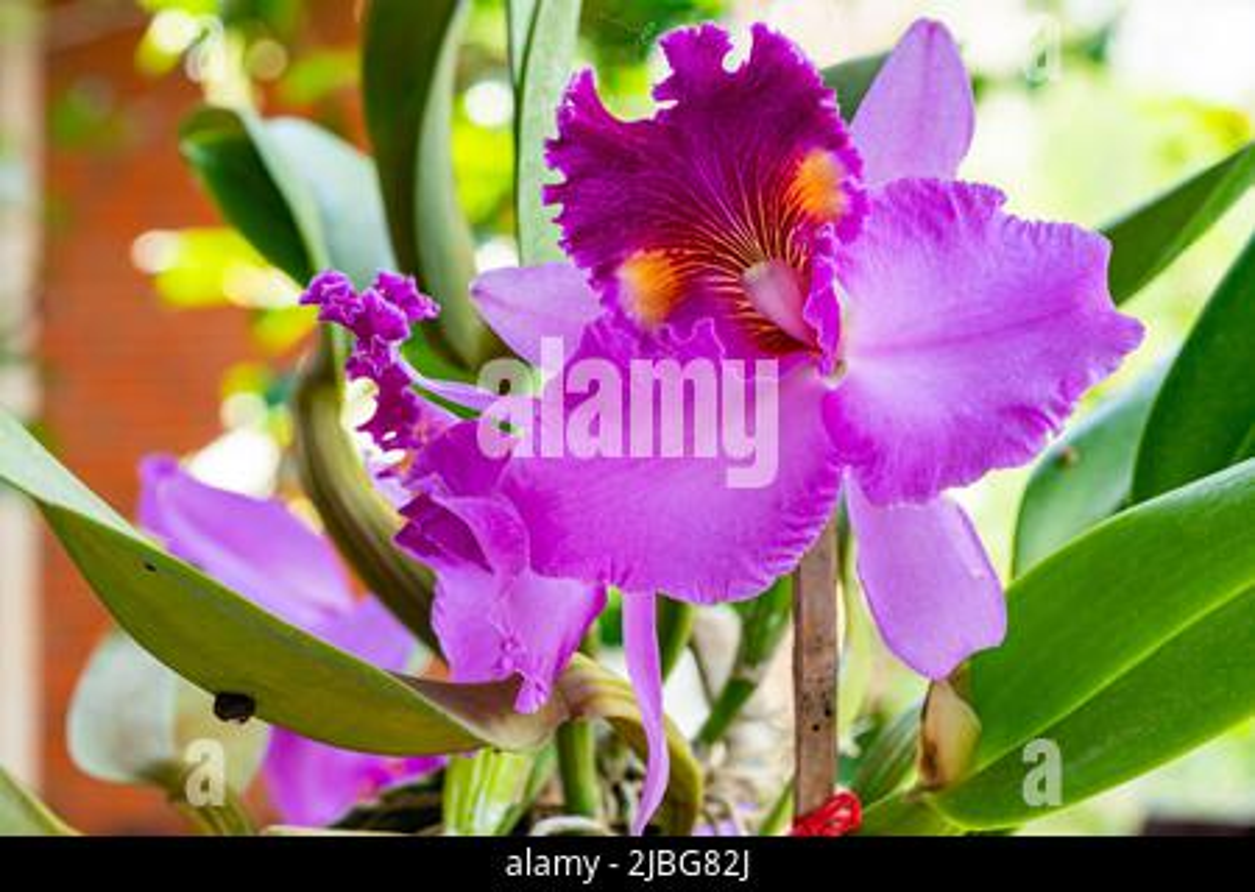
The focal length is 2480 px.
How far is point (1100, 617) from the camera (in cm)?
55.7
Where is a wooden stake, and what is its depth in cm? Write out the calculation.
Location: (815, 673)
Edge pixels: (812, 809), (829, 525)
Apparent span = √((829 - 812)² + (809 - 525)²) = 285 px
Physical span ≈ 6.7 cm
Distance from the camera = focal length · physical span / apparent span = 2480 · 6.7 / 285 = 58.3 cm
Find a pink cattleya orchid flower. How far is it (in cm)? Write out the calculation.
Location: (793, 291)
Edge pixels: (425, 558), (1061, 224)
Apparent span = √((1061 - 425)² + (558 - 224)²) = 718 px
Physical span ≈ 15.2 cm
Distance from the camera = focal length · physical span / apparent span = 2480 · 15.2 / 718 = 52.5 cm
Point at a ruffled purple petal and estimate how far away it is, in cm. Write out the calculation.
Location: (681, 491)
Edge pixels: (511, 494), (838, 466)
Apparent span = √((838 - 511)² + (494 - 466)²) = 328 px
Physical span ≈ 6.8 cm
Distance from the camera = focal length · physical span / apparent span = 2480 · 6.8 / 328 = 51.4 cm
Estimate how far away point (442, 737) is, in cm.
54.1
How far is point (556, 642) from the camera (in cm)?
53.6
